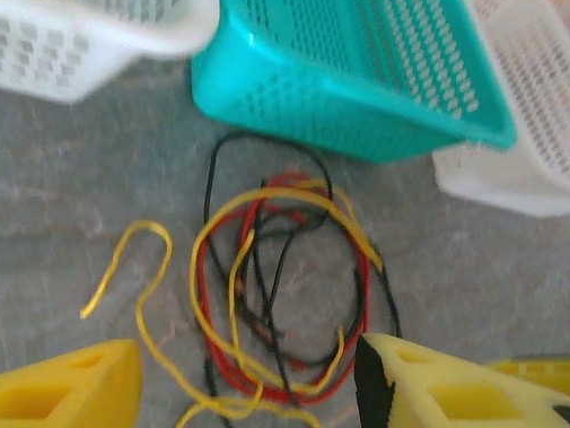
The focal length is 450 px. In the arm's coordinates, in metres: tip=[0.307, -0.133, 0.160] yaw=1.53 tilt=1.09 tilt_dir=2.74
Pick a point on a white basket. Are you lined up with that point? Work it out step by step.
White basket: pixel (25, 7)
Spot straight below the gripper: (69, 408)
Error right in the image ~ -0.064 m
Error up in the image ~ 0.113 m
Image right, in the arm's axes = (cos(yaw), sin(yaw)) = (cos(1.53), sin(1.53)) = (0.041, 0.999)
Image up, in the arm's axes = (-sin(yaw), cos(yaw)) = (-0.999, 0.041)
Move = error right * image right + error up * image up = -0.064 * (0.041, 0.999) + 0.113 * (-0.999, 0.041) = (-0.116, -0.059) m
Goal = tip + move = (0.307, -0.133) + (-0.116, -0.059) = (0.191, -0.192) m
Length of the move = sqrt((-0.116)**2 + (-0.059)**2) = 0.130 m
Lined up (within 0.02 m)? 0.130 >= 0.02, so no
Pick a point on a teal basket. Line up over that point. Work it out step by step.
Teal basket: pixel (345, 46)
Spot straight below the gripper: (69, 408)
Error right in the image ~ 0.209 m
Error up in the image ~ 0.347 m
Image right, in the arm's axes = (cos(yaw), sin(yaw)) = (cos(1.53), sin(1.53)) = (0.041, 0.999)
Image up, in the arm's axes = (-sin(yaw), cos(yaw)) = (-0.999, 0.041)
Move = error right * image right + error up * image up = 0.209 * (0.041, 0.999) + 0.347 * (-0.999, 0.041) = (-0.338, 0.223) m
Goal = tip + move = (0.307, -0.133) + (-0.338, 0.223) = (-0.031, 0.090) m
Length of the move = sqrt((-0.338)**2 + 0.223**2) = 0.405 m
Lined up before moving (within 0.02 m)? 0.405 >= 0.02, so no
